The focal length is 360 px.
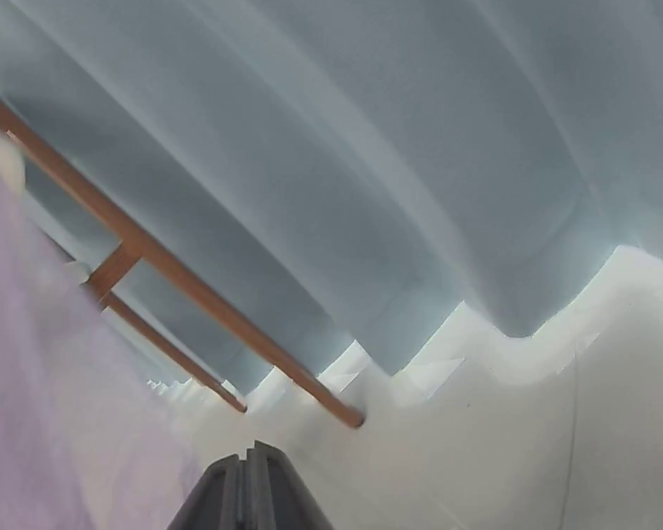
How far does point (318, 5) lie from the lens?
27.0 centimetres

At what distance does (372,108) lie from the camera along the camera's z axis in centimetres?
30.6

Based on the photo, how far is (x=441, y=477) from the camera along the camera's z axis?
31.8 centimetres

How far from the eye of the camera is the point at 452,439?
0.351 metres
